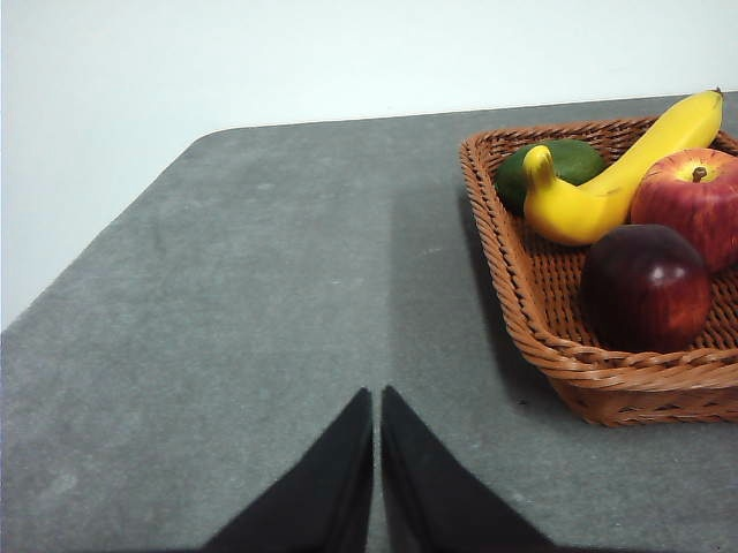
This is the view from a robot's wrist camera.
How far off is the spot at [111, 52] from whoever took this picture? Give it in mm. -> Estimated at 672 mm.
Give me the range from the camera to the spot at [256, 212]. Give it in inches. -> About 19.4 in.
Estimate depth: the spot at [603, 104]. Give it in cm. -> Its depth is about 68.5 cm.
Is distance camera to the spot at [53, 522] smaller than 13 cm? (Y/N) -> N
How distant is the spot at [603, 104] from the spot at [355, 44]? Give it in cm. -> Looks like 33.0 cm.
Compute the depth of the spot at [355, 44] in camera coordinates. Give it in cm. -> Around 66.5 cm.
